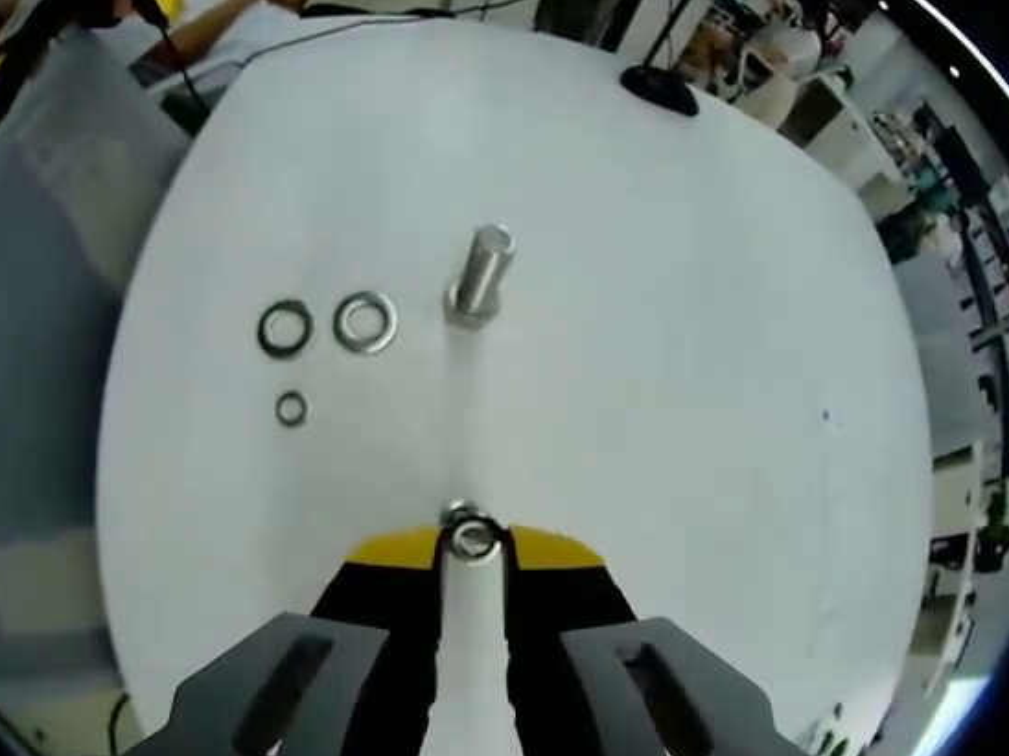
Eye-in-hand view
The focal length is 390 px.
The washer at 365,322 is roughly 36 millimetres across.
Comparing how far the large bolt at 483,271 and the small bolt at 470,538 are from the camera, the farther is the large bolt.
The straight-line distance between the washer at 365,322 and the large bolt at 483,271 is 75 millimetres.
